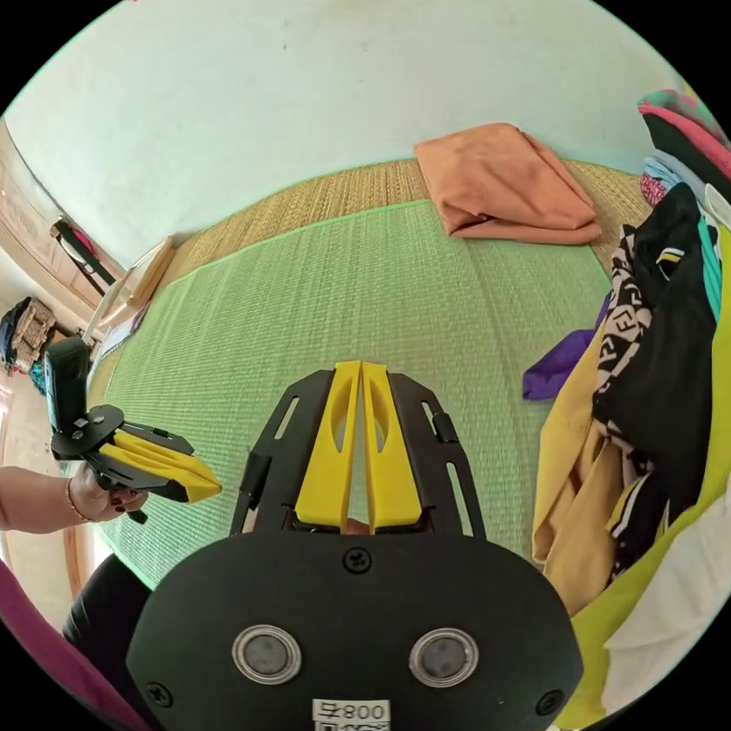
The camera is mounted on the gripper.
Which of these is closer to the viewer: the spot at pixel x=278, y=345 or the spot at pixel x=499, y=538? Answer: The spot at pixel x=499, y=538.
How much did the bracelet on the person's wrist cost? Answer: I can't tell the bracelet's price from a photo.
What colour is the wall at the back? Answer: Pale mint or whitish green
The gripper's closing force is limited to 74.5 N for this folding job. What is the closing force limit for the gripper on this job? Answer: The gripper's closing force is limited to 74.5 N.
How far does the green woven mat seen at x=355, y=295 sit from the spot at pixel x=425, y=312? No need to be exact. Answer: 113 mm.
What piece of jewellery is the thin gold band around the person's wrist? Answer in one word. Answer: Bracelet
